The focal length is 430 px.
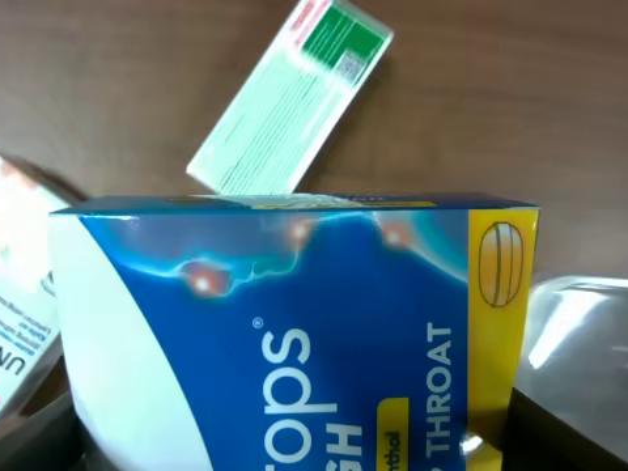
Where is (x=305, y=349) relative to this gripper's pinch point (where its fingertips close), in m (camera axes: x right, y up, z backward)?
(0.003, 0.016, 0.028)

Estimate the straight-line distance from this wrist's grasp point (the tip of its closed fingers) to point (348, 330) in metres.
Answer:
0.04

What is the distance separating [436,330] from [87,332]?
0.06 m

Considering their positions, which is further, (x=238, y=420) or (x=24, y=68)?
(x=24, y=68)

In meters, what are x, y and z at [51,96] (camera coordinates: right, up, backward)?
(-0.141, 0.075, -0.222)

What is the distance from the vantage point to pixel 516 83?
0.878ft

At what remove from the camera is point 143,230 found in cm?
6.2

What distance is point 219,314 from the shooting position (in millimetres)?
65

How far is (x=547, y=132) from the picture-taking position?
0.27 m

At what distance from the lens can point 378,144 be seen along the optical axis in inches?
9.83

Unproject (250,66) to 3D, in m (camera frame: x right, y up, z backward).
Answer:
(-0.036, 0.096, -0.240)

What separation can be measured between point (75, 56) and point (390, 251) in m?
0.23

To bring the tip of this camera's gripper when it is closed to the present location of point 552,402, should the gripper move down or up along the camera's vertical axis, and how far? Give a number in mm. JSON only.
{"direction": "down", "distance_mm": 67}

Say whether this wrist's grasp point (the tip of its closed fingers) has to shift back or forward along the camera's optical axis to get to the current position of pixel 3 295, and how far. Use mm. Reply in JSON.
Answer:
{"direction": "forward", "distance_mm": 83}

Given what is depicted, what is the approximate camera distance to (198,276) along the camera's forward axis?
6.4cm

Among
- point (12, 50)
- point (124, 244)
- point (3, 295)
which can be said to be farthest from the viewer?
point (12, 50)

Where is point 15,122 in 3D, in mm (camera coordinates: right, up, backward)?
(-158, 60, -218)

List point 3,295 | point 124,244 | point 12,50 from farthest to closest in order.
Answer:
1. point 12,50
2. point 3,295
3. point 124,244

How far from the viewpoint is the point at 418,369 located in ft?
0.23

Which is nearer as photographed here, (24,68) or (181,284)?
(181,284)

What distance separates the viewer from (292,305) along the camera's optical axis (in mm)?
66

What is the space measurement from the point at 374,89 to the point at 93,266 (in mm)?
220

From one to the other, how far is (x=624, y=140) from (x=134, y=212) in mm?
317

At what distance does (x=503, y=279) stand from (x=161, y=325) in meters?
0.06

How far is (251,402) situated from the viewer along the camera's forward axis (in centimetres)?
6.7

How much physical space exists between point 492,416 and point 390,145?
19.7cm
